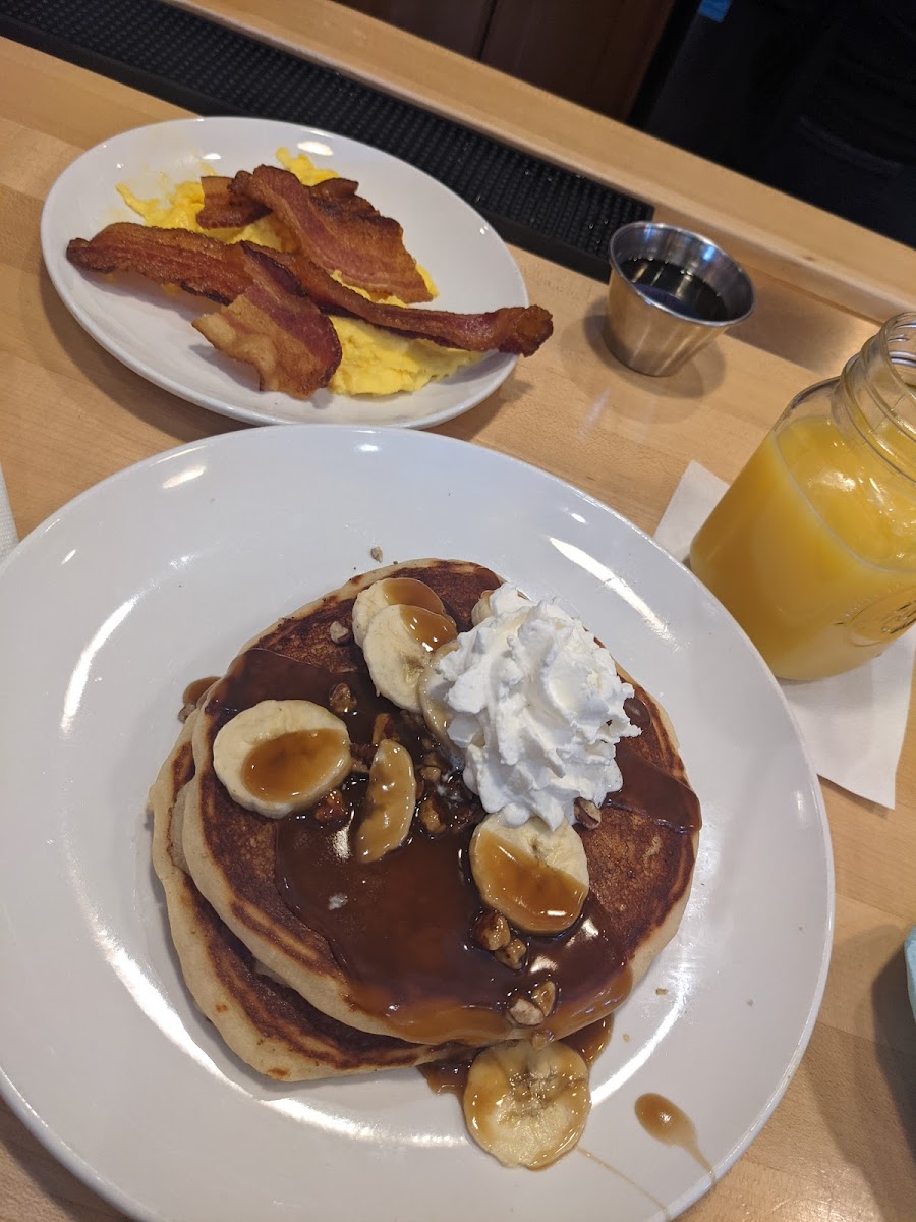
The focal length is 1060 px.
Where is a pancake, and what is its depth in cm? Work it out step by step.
Pixel: (427, 882)
Endpoints: (196, 769), (659, 948)
Size in pixels = sqrt((659 - 196)^2 + (948 - 769)^2) = 496 px
Real size ≈ 15.5 cm
Distance from the camera = focal length * real size / size in pixels = 1060 * 15.5 / 496 = 33.1 cm
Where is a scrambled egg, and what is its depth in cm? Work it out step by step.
Pixel: (356, 336)
Endpoints: (120, 184), (430, 380)
Size in pixels = sqrt((430 - 120)^2 + (380 - 184)^2) = 367 px
Real size ≈ 16.7 cm
Distance from the camera = focal length * real size / size in pixels = 1060 * 16.7 / 367 = 48.2 cm
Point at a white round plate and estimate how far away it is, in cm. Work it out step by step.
Pixel: (166, 319)
Endpoints: (42, 224), (525, 304)
Size in pixels = sqrt((525 - 42)^2 + (304 - 224)^2) = 490 px
Real size ≈ 22.7 cm
Distance from the camera = focal length * real size / size in pixels = 1060 * 22.7 / 490 = 49.1 cm
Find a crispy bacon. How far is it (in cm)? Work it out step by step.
Pixel: (430, 323)
Endpoints: (244, 244), (542, 342)
Size in pixels = sqrt((542 - 244)^2 + (342 - 244)^2) = 314 px
Real size ≈ 14.3 cm
Distance from the camera = focal length * real size / size in pixels = 1060 * 14.3 / 314 = 48.3 cm
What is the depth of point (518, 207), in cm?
60.7
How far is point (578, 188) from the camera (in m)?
0.643
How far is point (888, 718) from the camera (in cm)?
45.0
